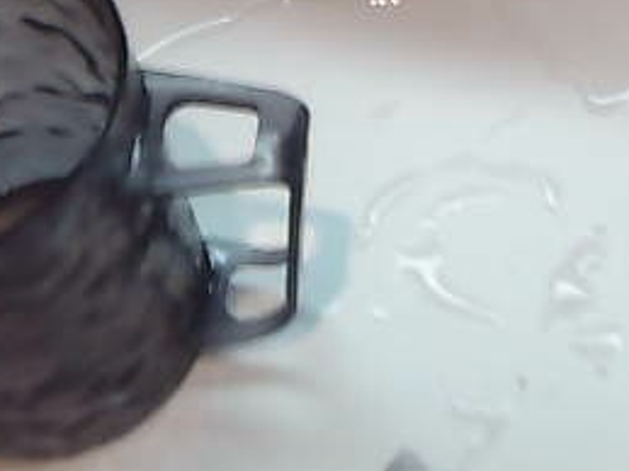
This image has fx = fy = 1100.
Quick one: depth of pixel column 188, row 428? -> roughly 26 centimeters
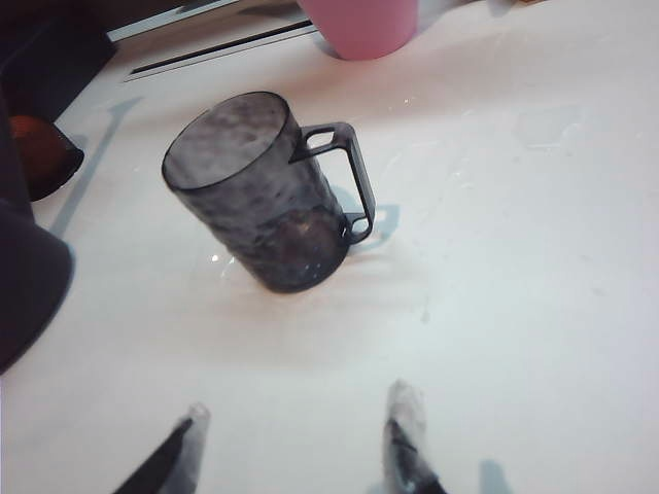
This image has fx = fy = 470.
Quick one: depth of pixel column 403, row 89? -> roughly 39 centimeters
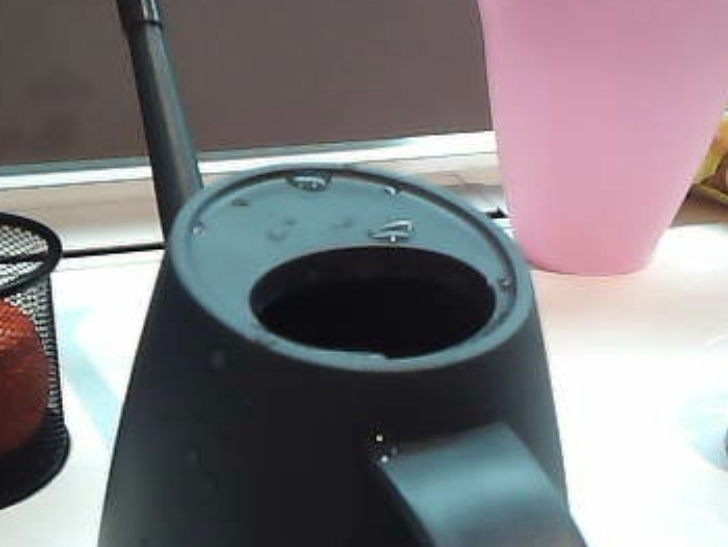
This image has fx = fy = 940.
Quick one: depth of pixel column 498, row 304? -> roughly 20 centimeters
